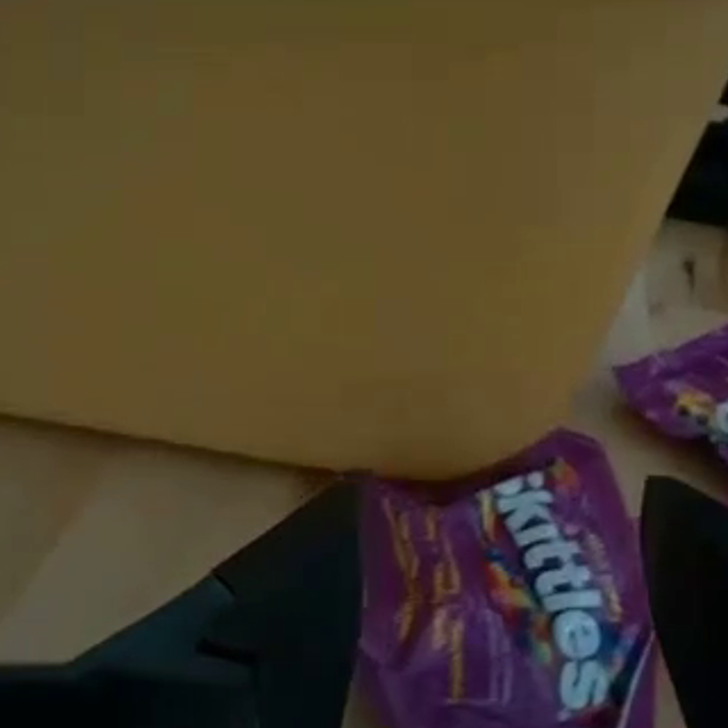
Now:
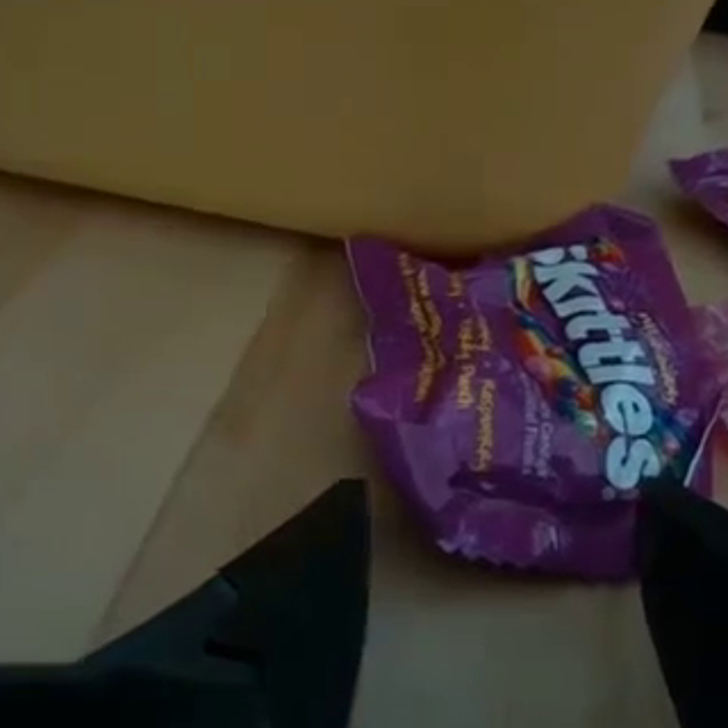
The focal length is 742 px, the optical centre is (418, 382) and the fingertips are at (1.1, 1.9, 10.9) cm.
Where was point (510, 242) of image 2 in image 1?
[478, 470]
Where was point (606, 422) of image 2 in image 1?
[559, 649]
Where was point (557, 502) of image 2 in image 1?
[520, 727]
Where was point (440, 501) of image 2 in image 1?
out of view
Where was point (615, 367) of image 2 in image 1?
[567, 594]
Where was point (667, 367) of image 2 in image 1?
[613, 586]
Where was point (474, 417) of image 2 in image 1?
[447, 657]
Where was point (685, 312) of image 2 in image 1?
[629, 530]
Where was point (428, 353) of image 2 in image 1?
[410, 591]
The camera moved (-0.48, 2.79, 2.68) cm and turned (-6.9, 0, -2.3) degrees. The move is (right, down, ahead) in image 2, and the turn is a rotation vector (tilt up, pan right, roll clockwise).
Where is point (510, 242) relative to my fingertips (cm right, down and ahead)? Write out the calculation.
In image 1: (478, 470)
Lens distortion: small
With the camera's turn undone = (478, 470) rotated by (6.9, 0, 2.3) degrees = (476, 383)
Parallax in y = 383 - 242 = 141 px
Pixels from centre = 383 - 382 = 1 px
Depth = (focal length × move down - pixels from centre × move ahead) / parallax = (742 × 2.79 - 1 × 2.68) / 141 = (2070.18 - 2.68) / 141 = 2067.5 / 141 = 14.7 cm
Right of the camera = (x - centre x) × depth / focal length = (510 - 418) × 14.7 / 742 = 1.8 cm
Down from the camera = (y - centre y) × depth / focal length = (242 - 382) × 14.7 / 742 = -2.8 cm
From the fingertips = (right, down, depth) - fingertips = (1.8, -2.8, 14.7) - (1.1, 1.9, 10.9) = (0.7, -4.7, 3.8) cm
Would the fingertips close on that exact spot? no
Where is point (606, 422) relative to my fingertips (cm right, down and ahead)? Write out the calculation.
In image 1: (559, 649)
Lens distortion: small
With the camera's turn undone = (559, 649) rotated by (6.9, 0, 2.3) degrees = (545, 557)
Parallax in y = 557 - 422 = 135 px
Pixels from centre = 557 - 382 = 175 px
Depth = (focal length × move down - pixels from centre × move ahead) / parallax = (742 × 2.79 - 175 × 2.68) / 135 = (2070.18 - 469) / 135 = 1601.18 / 135 = 11.9 cm
Right of the camera = (x - centre x) × depth / focal length = (606 - 418) × 11.9 / 742 = 3.0 cm
Down from the camera = (y - centre y) × depth / focal length = (422 - 382) × 11.9 / 742 = 0.6 cm
From the fingertips = (right, down, depth) - fingertips = (3.0, 0.6, 11.9) - (1.1, 1.9, 10.9) = (1.9, -1.3, 1.0) cm
Would the fingertips close on that exact spot? maybe
